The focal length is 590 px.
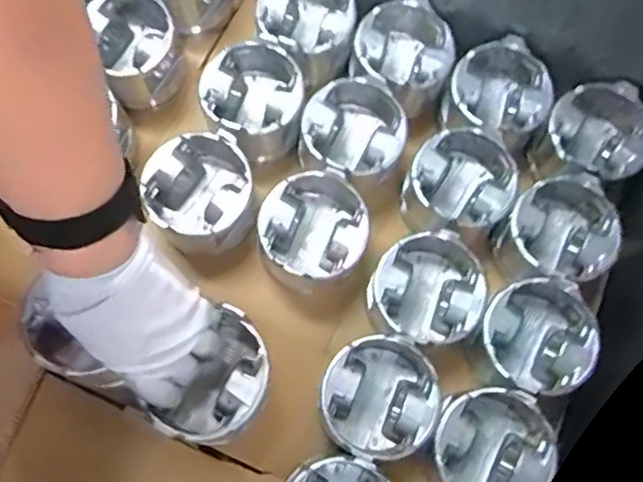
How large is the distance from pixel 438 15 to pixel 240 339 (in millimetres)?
385

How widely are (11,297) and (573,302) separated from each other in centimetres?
56.4

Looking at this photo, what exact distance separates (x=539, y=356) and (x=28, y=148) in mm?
460

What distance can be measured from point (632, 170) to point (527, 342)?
0.641 feet

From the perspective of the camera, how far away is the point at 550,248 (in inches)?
23.19

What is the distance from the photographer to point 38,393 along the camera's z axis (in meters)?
0.53

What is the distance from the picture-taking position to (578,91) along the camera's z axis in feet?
1.92

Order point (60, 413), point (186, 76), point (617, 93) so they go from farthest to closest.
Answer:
point (186, 76)
point (617, 93)
point (60, 413)

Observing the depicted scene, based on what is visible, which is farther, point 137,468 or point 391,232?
point 391,232

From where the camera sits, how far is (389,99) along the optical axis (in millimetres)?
572

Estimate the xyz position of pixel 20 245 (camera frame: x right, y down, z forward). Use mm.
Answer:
(-330, 4, 642)

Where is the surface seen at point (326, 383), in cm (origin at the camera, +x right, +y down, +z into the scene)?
(0.4, 12.0, 49.3)

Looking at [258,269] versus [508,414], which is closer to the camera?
[508,414]

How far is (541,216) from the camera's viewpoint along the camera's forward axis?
0.56 metres

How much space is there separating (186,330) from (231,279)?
18.7cm

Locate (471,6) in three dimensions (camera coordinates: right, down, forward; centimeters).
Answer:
(14.9, -23.3, 58.2)

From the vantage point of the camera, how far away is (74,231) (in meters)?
0.34

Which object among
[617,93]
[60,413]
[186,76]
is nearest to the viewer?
[60,413]

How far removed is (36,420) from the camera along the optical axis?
1.686 feet

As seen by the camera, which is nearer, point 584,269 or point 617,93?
point 584,269

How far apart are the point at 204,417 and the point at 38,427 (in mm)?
159

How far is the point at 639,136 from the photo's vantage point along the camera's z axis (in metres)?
0.60

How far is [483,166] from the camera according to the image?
1.998 feet
